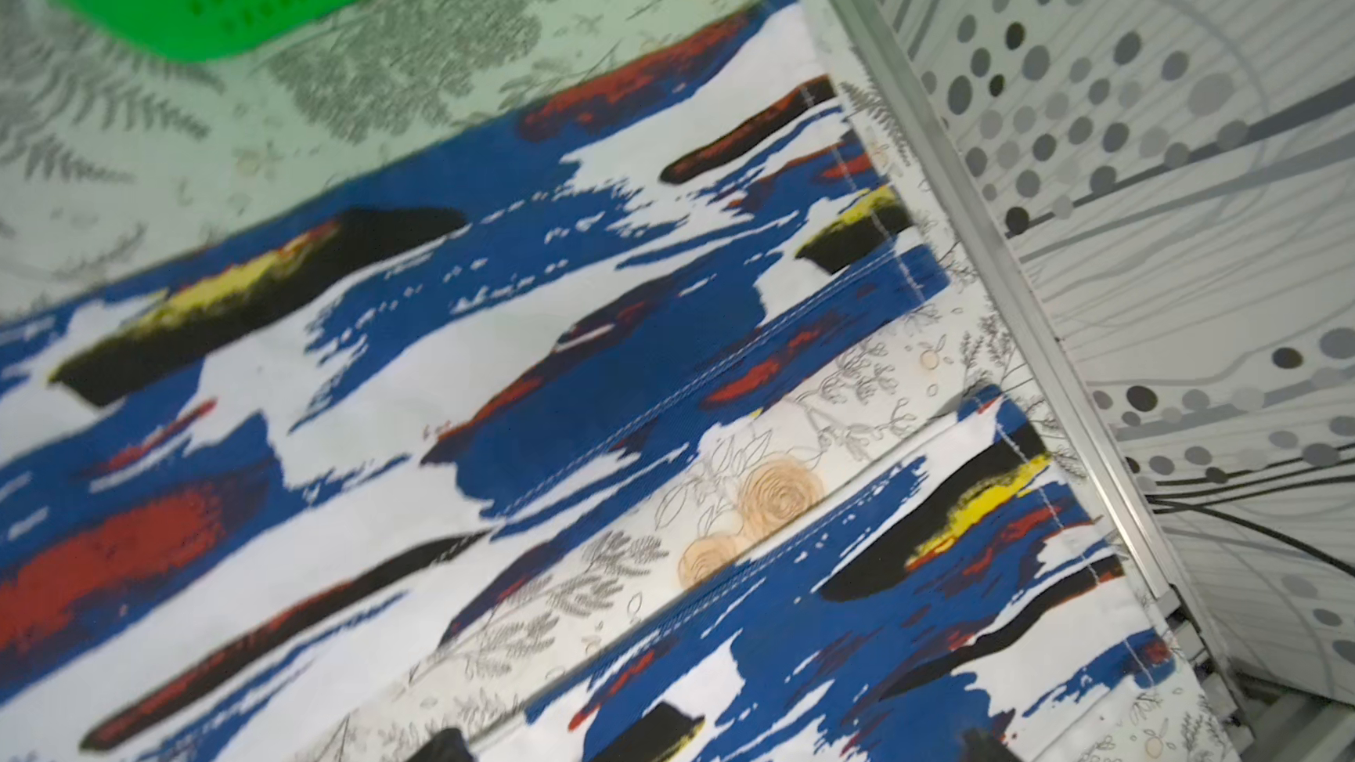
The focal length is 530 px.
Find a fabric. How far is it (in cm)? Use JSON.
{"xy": [304, 442], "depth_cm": 20.4}
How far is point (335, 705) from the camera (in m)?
0.20
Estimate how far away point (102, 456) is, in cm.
19.4
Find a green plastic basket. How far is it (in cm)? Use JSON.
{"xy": [189, 24], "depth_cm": 19.2}
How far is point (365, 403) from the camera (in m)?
0.21
